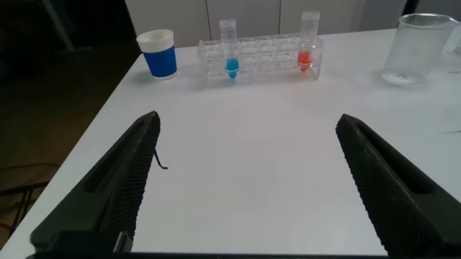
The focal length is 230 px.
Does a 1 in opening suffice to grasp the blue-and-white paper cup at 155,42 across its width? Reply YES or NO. NO
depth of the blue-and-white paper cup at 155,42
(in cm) About 46.7 cm
